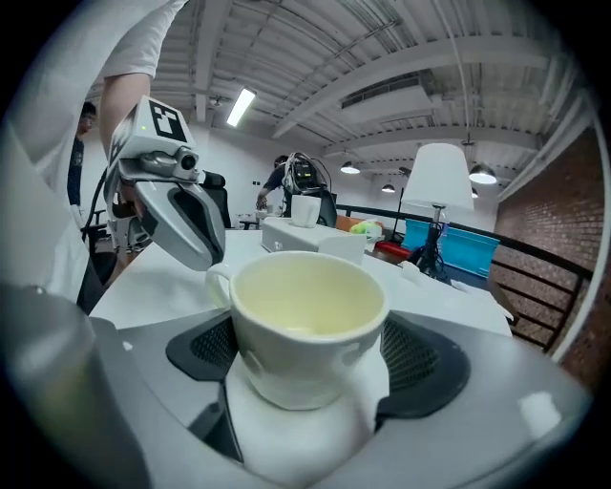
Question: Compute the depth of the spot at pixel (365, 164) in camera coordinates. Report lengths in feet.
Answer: Its depth is about 16.7 ft.

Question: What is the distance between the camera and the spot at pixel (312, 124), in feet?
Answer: About 10.1 ft from the camera.

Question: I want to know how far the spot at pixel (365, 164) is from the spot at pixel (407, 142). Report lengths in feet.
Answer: Best guess: 8.6 ft.

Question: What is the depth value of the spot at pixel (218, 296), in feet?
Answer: 0.3 ft.

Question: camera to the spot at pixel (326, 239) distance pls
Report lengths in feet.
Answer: Around 0.7 ft.

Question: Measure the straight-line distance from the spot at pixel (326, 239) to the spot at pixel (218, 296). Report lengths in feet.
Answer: Estimated: 0.6 ft.

